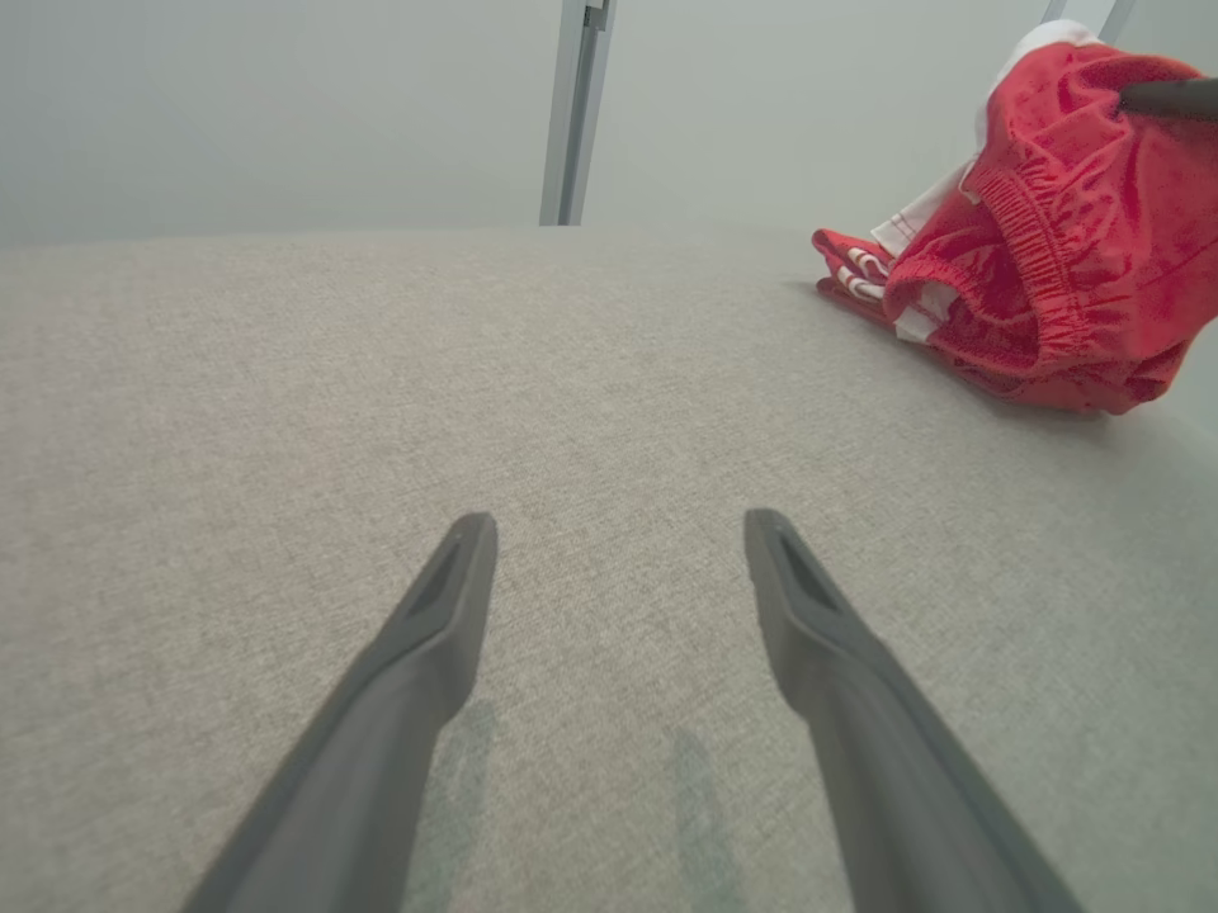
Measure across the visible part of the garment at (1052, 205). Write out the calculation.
Physical span ≈ 14.1 cm
Opposite edges: (978, 133), (1190, 339)
Apparent span = √((1190 - 978)² + (339 - 133)²) = 296 px
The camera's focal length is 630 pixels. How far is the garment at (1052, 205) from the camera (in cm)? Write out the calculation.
Depth = focal length · physical span / apparent span = 630 · 14.1 / 296 = 30.0 cm
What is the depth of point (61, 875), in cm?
9.5
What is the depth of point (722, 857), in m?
0.124
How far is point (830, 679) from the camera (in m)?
0.072
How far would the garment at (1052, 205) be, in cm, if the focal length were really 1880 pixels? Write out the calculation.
Depth = focal length · physical span / apparent span = 1880 · 14.1 / 296 = 89.6 cm
